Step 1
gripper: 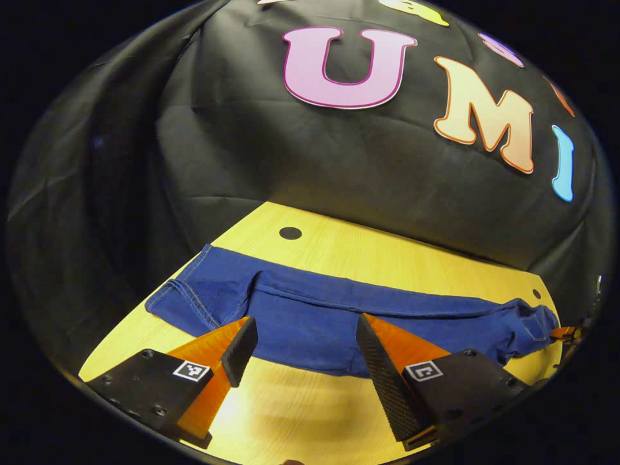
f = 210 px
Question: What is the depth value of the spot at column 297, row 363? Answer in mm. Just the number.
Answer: 201

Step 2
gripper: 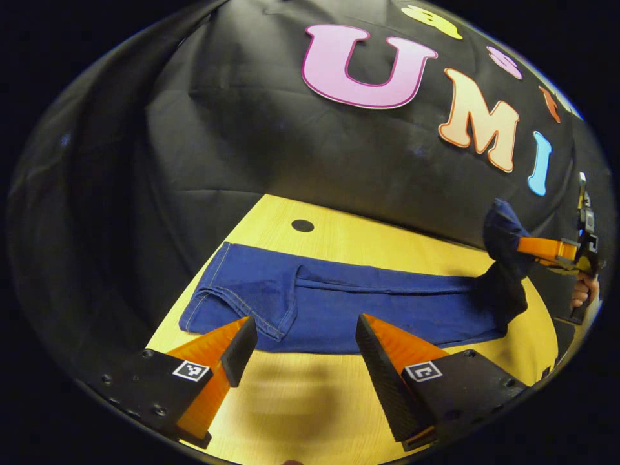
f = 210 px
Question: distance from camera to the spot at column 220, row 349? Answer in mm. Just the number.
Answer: 84

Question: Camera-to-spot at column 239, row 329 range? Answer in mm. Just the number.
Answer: 110

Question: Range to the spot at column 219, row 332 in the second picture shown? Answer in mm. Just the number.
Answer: 101

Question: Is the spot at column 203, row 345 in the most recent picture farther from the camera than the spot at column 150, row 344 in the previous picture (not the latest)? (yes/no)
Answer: No.

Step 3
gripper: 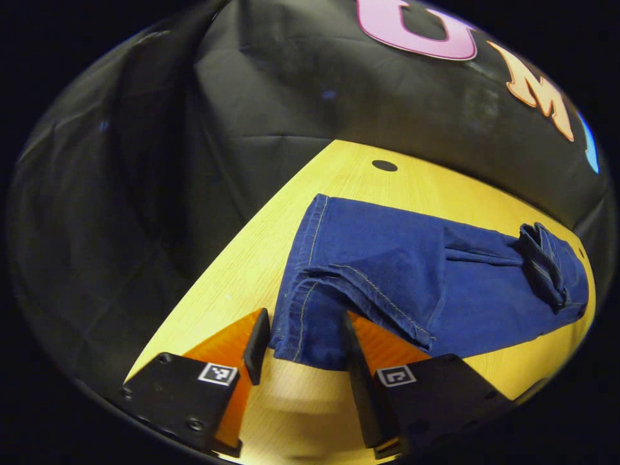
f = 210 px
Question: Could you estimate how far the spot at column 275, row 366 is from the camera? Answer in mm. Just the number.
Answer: 110

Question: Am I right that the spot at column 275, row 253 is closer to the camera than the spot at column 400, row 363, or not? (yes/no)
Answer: No.

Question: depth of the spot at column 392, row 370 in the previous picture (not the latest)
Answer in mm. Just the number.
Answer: 67

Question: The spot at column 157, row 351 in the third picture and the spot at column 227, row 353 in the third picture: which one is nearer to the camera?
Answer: spot at column 227, row 353 in the third picture

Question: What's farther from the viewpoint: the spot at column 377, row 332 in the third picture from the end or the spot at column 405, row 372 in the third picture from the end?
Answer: spot at column 377, row 332 in the third picture from the end

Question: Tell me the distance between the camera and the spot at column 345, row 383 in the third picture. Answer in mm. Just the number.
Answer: 102

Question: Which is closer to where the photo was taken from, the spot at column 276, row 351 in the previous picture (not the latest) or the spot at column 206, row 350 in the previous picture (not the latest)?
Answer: spot at column 206, row 350 in the previous picture (not the latest)

